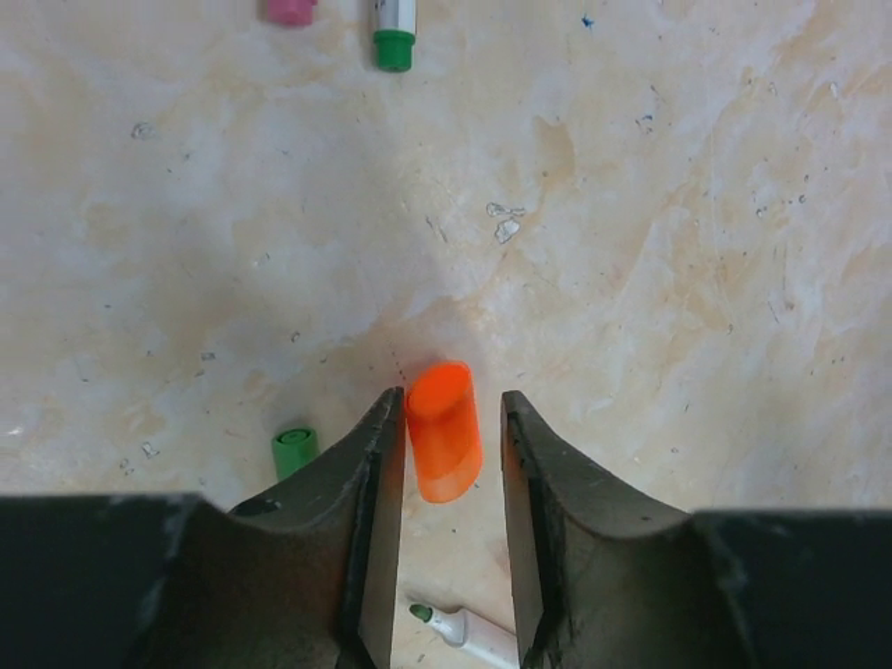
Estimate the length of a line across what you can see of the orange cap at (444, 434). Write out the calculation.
True size ≈ 3.7 cm
Edges: (435, 366), (453, 500)
Size in the image = √((453 - 435)² + (500 - 366)²) = 135 px
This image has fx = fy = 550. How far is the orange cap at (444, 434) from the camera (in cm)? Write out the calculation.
Depth = focal length × true size / size in the image = 550 × 3.7 / 135 = 15.1 cm
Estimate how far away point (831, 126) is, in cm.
19.7
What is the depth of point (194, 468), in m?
0.145
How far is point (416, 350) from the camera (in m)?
0.160
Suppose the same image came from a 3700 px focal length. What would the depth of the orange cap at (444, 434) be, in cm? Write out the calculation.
Depth = focal length × true size / size in the image = 3700 × 3.7 / 135 = 101.4 cm
